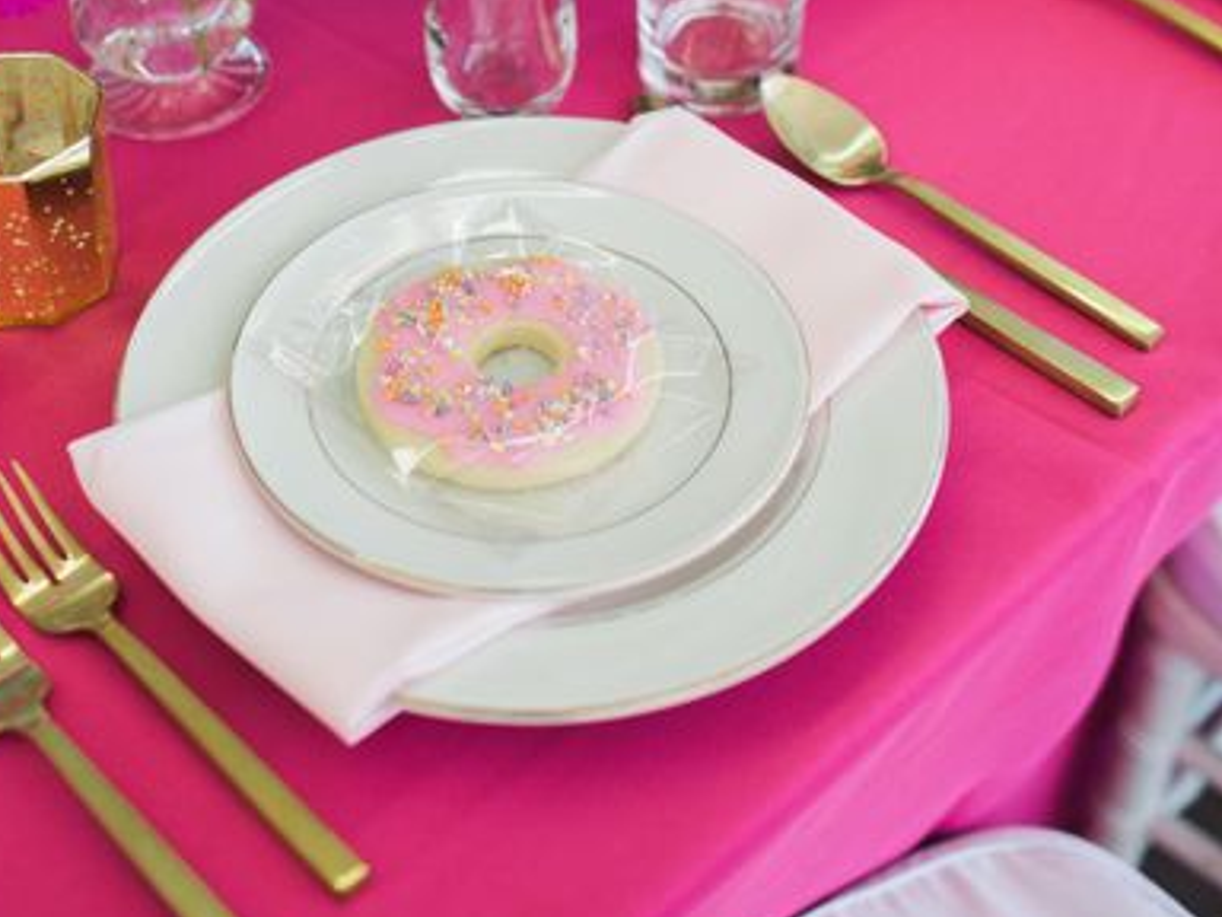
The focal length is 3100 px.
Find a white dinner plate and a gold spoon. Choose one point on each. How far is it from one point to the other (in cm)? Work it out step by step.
White dinner plate: at (676, 609), depth ≈ 94.7 cm
Gold spoon: at (870, 163), depth ≈ 115.4 cm
Gap in the image plane ≈ 15.1 cm
Depth gap = 115.4 − 94.7 = 20.7 cm
Distance = √(gap in the image plane² + depth gap²) = √(15.1² + 20.7²) = 25.6 cm
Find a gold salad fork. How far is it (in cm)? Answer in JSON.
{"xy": [23, 711], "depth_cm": 95.4}
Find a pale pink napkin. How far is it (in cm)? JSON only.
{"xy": [396, 622], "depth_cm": 94.2}
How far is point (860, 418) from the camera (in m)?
1.014
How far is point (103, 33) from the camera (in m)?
1.226
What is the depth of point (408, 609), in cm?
94.6
